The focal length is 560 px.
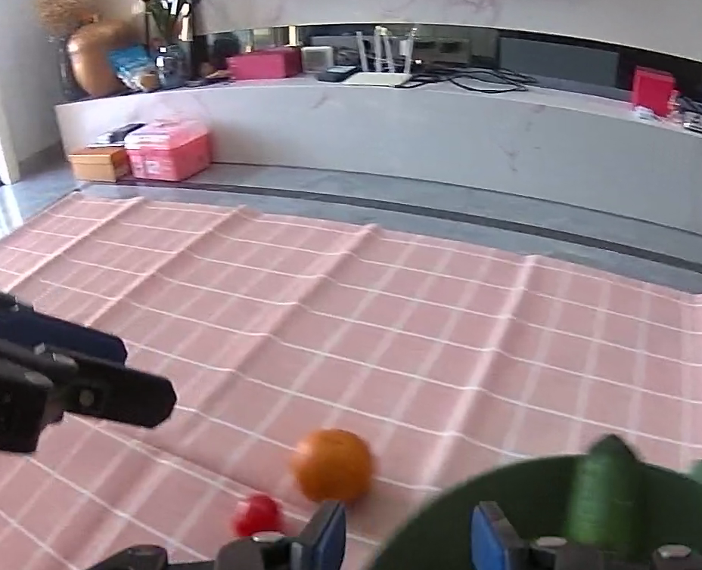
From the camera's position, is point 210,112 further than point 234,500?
Yes

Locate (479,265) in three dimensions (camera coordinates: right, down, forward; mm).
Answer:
(119, -19, 521)

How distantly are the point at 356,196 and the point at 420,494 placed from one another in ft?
4.852

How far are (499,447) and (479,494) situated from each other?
0.121 metres

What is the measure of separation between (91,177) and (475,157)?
1540 mm

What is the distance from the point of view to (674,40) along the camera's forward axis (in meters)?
1.420

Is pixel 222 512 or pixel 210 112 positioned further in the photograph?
pixel 210 112

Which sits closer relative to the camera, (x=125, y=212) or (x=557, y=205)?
(x=125, y=212)

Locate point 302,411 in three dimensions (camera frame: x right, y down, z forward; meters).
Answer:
(-0.033, 0.084, 0.371)

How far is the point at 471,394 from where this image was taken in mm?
369

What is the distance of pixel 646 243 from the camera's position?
1402mm

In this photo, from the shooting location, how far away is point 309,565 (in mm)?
95

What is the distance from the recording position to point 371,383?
39.1 cm

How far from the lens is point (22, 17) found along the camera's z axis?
219.8 cm

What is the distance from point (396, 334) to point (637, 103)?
146.3cm

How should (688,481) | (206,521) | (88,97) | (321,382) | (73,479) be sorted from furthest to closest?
(88,97) → (321,382) → (73,479) → (206,521) → (688,481)

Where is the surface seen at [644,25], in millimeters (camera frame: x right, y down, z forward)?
(857, -841, 1443)

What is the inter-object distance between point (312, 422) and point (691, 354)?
0.985 feet

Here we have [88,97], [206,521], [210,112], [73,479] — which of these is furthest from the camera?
[88,97]

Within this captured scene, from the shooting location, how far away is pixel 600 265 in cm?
130.6

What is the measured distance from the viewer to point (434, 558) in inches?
8.21

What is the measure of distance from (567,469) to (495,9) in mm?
1775

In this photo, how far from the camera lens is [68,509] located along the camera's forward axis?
1.011ft
